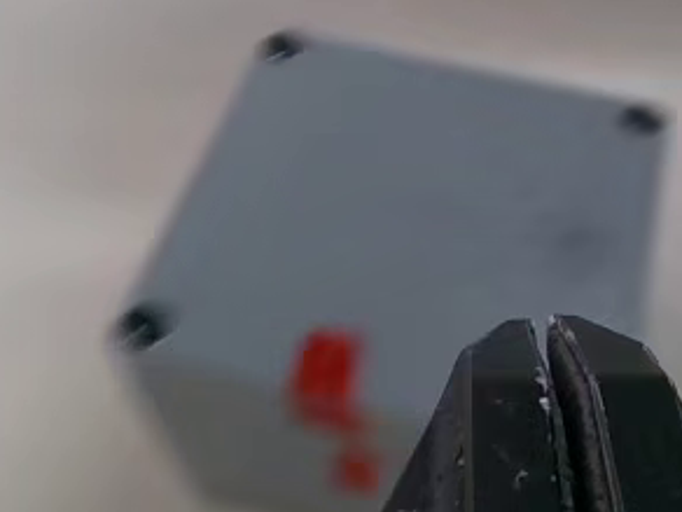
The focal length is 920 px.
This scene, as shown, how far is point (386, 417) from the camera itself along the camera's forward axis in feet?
0.416

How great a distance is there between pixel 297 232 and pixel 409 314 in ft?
0.075

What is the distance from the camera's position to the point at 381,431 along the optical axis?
0.131 meters

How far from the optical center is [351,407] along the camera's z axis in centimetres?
12.8

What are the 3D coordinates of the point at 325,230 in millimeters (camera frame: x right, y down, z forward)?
(-2, -4, 144)

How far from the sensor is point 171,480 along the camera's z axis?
0.176 m

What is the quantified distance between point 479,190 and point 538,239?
13 mm

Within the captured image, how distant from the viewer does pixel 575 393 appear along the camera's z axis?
0.075 metres

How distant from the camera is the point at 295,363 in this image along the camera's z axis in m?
0.131

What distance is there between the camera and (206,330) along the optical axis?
5.31 inches

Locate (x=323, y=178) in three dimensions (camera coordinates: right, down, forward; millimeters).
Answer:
(-2, -12, 151)

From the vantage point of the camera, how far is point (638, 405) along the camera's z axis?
71 mm

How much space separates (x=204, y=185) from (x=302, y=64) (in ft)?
0.105

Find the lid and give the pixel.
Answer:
(419, 216)

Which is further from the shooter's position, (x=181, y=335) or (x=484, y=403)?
(x=181, y=335)

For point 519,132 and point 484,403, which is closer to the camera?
point 484,403

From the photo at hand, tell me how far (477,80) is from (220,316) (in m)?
0.064
